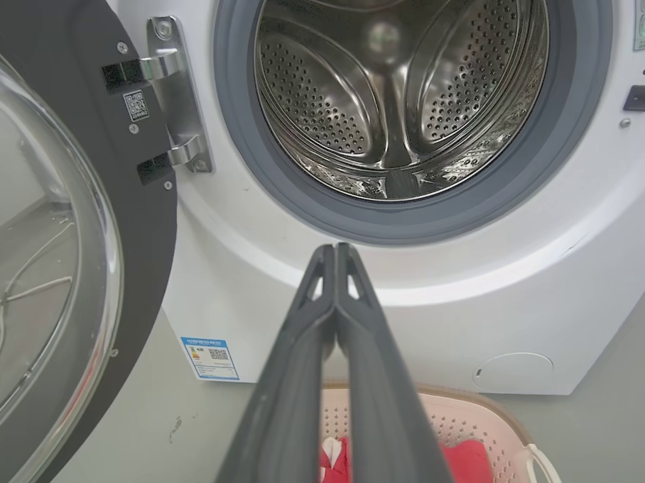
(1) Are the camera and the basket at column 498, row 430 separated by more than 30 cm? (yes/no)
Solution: yes
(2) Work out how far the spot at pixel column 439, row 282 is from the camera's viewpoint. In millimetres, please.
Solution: 433 mm, roughly.
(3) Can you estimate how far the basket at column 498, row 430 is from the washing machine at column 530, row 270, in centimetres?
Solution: Around 19.8 cm, point to point.
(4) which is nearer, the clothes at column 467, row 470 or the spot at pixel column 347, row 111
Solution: The clothes at column 467, row 470 is closest.
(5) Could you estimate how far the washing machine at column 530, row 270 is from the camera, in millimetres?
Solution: Roughly 388 mm.
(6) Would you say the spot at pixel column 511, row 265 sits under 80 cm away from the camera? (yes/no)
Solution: yes
